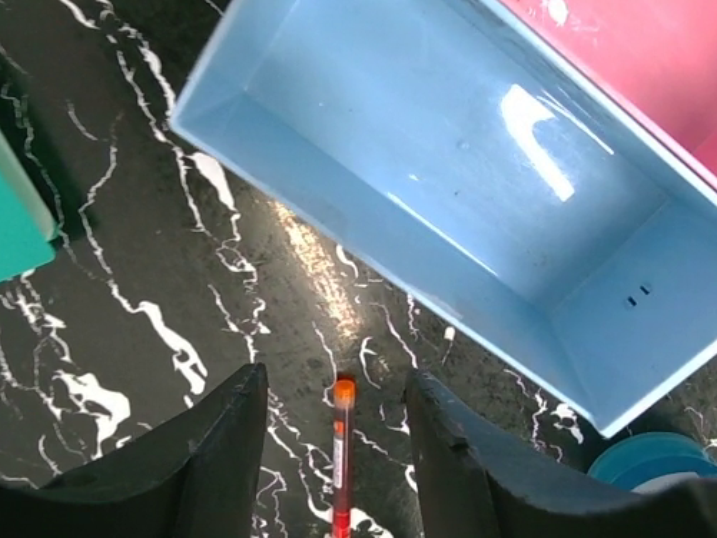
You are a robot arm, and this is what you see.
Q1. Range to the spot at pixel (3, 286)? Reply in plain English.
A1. From the look of it, the spot at pixel (3, 286) is 0.247 m from the camera.

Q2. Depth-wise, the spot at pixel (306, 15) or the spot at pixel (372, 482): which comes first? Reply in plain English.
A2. The nearer to the camera, of the spot at pixel (306, 15) and the spot at pixel (372, 482), is the spot at pixel (306, 15).

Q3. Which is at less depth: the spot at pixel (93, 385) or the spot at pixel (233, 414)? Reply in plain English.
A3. For the spot at pixel (93, 385) versus the spot at pixel (233, 414), closer to the camera is the spot at pixel (233, 414).

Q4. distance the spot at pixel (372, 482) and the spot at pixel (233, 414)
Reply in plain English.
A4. The Euclidean distance from the spot at pixel (372, 482) to the spot at pixel (233, 414) measures 0.203 m.

